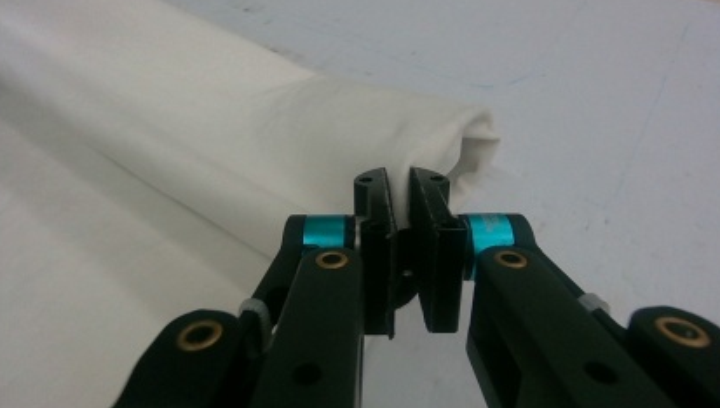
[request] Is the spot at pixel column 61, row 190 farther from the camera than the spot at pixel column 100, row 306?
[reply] Yes.
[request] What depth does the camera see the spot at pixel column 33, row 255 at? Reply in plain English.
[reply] The depth of the spot at pixel column 33, row 255 is 17.3 centimetres.
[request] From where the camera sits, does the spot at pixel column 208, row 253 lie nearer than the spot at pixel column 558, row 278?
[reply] No.
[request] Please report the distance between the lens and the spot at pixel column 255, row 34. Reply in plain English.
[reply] The depth at the spot at pixel column 255, row 34 is 29.1 centimetres.
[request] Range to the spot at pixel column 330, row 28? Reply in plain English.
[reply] The distance between the lens and the spot at pixel column 330, row 28 is 29.1 centimetres.
